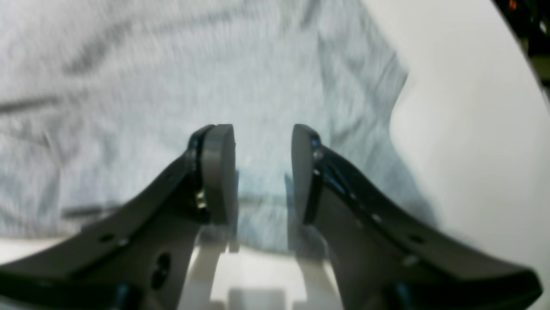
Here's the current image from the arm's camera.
Q: What's the straight distance from pixel column 438, row 139 over to pixel column 484, row 224, in centimeters?
A: 6.7 centimeters
Q: Need depth of pixel column 498, row 194 from the camera. I need it in centimeters.
A: 17.3 centimeters
Q: Can you estimate how far pixel column 501, row 107 is from pixel column 547, row 164, in centimeters?
A: 5.8 centimeters
Q: Estimate depth: pixel column 438, row 139. I need it in centimeters.
A: 18.2 centimeters
Q: depth from camera for pixel column 501, row 107
I need it in centimeters.
A: 20.5 centimeters
